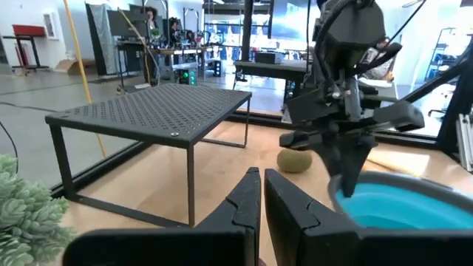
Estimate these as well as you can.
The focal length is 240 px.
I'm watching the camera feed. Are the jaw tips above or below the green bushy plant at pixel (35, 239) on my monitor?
Above.
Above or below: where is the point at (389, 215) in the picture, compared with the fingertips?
Below.
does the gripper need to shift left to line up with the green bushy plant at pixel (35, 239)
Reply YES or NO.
YES
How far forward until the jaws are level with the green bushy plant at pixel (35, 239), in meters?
Approx. 0.054 m.
